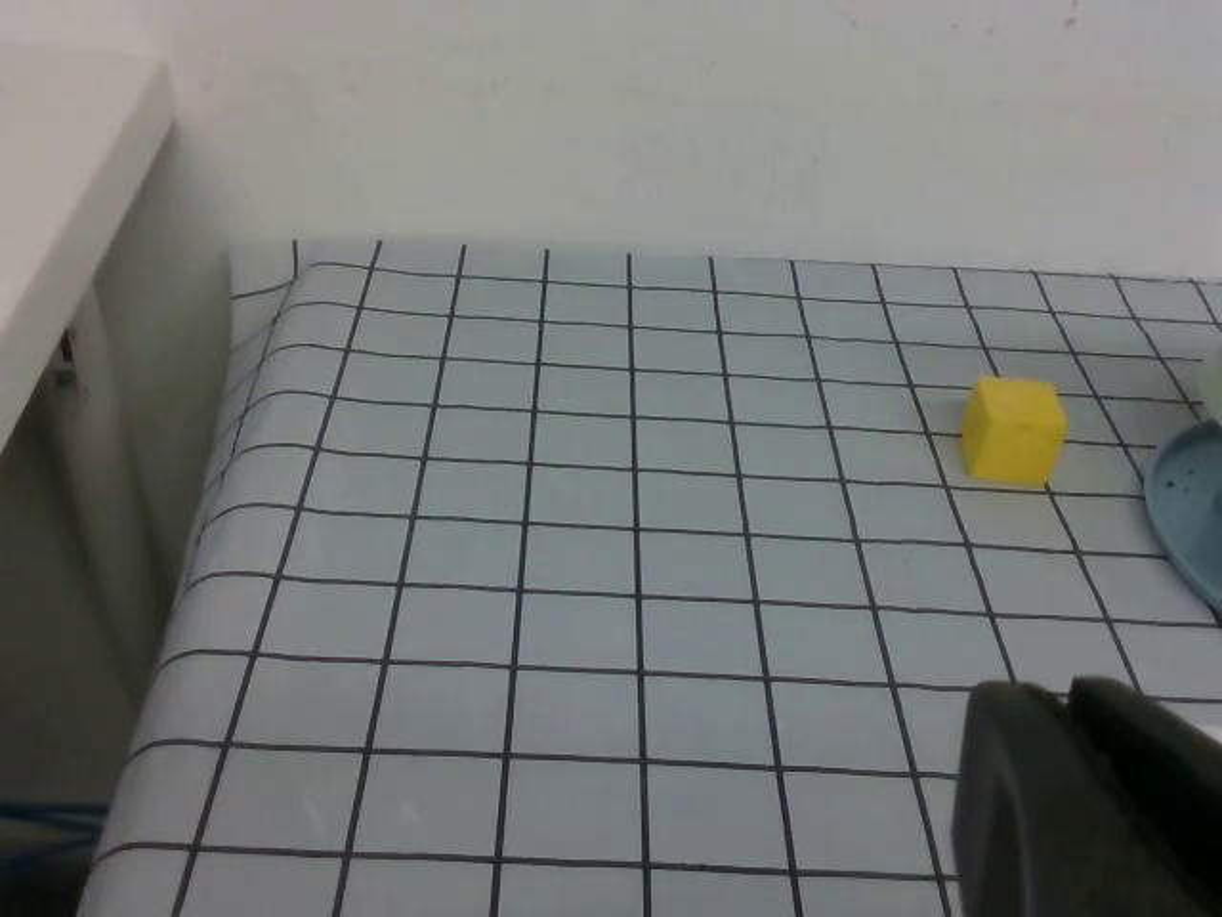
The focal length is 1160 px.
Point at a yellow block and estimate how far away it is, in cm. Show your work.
Pixel: (1016, 425)
Edge pixels: (1008, 482), (1020, 378)
Apparent span = √((1020 − 1008)² + (482 − 378)²) = 105 px
True span ≈ 5.2 cm
Depth = focal length × true span ÷ apparent span = 1160 × 5.2 ÷ 105 = 57.4 cm
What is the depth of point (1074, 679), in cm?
47.6
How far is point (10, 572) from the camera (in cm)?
88.5
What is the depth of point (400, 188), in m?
0.69
